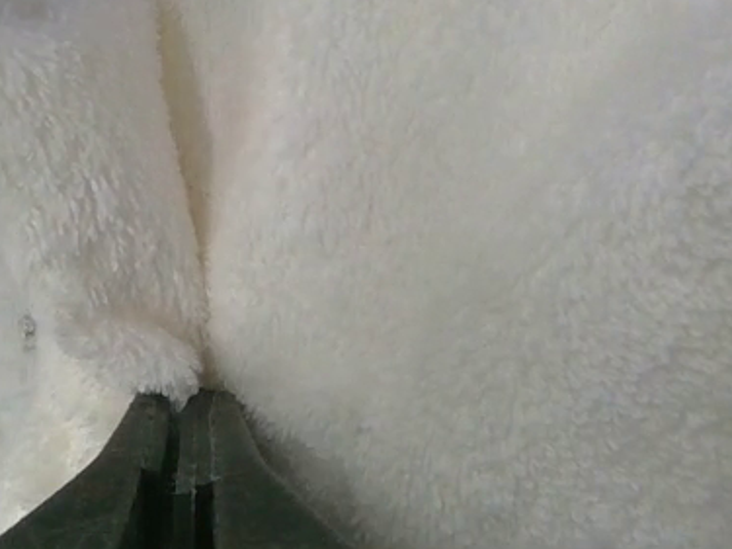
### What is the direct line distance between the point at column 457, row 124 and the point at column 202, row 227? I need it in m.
0.046 m.

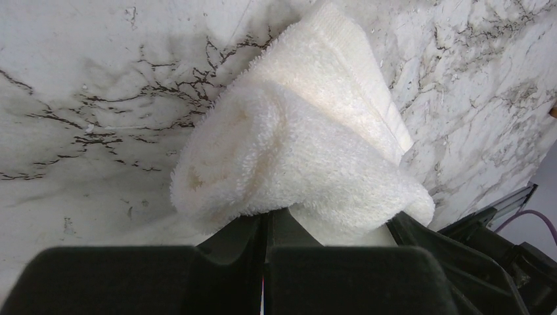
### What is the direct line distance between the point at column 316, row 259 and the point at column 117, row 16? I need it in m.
0.102 m.

